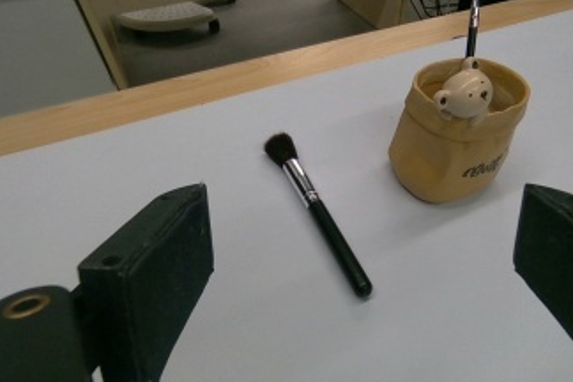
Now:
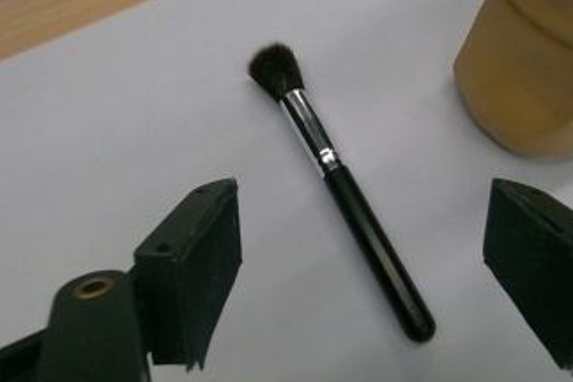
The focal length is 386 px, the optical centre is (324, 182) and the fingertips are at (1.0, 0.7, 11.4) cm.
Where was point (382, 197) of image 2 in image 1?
[344, 221]
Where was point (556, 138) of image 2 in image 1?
[441, 188]
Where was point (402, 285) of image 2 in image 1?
[351, 260]
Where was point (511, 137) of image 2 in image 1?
[418, 187]
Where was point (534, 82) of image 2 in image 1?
[425, 154]
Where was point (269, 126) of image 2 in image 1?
[274, 180]
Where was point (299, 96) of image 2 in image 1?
[295, 162]
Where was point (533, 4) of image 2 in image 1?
[418, 115]
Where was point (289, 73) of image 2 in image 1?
[289, 149]
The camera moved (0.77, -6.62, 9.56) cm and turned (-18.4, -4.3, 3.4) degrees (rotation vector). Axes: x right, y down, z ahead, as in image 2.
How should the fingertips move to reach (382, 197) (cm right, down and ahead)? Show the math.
Same point in image 1: (344, 221)
Lens distortion: small
Without the rotation = (344, 221) rotated by (18.4, 4.3, -3.4) degrees = (373, 93)
Parallax in y = 93 - 197 = -104 px
Pixels from centre = 93 - 182 = -89 px
Depth = (focal length · move down - pixels from centre · move ahead) / parallax = (386 · (-6.62) - (-89) · 9.56) / (-104) = (-2555.32 - (-850.84)) / (-104) = -1704.48 / (-104) = 16.4 cm
Right of the camera = (x - centre x) · depth / focal length = (382 - 324) · 16.4 / 386 = 2.5 cm
Down from the camera = (y - centre y) · depth / focal length = (197 - 182) · 16.4 / 386 = 0.6 cm
Offset = (right, down, depth) - fingertips = (2.5, 0.6, 16.4) - (1.0, 0.7, 11.4) = (1.5, -0.1, 5.0) cm
Would closing now pinch that exact spot? no
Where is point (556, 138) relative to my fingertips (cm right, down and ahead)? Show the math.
Same point in image 1: (441, 188)
Lens distortion: small
Without the rotation = (441, 188) rotated by (18.4, 4.3, -3.4) degrees = (477, 50)
Parallax in y = 50 - 138 = -88 px
Pixels from centre = 50 - 182 = -132 px
Depth = (focal length · move down - pixels from centre · move ahead) / parallax = (386 · (-6.62) - (-132) · 9.56) / (-88) = (-2555.32 - (-1261.92)) / (-88) = -1293.4 / (-88) = 14.7 cm
Right of the camera = (x - centre x) · depth / focal length = (556 - 324) · 14.7 / 386 = 8.8 cm
Down from the camera = (y - centre y) · depth / focal length = (138 - 182) · 14.7 / 386 = -1.7 cm
Offset = (right, down, depth) - fingertips = (8.8, -1.7, 14.7) - (1.0, 0.7, 11.4) = (7.8, -2.4, 3.3) cm
Would closing now pinch that exact spot? no
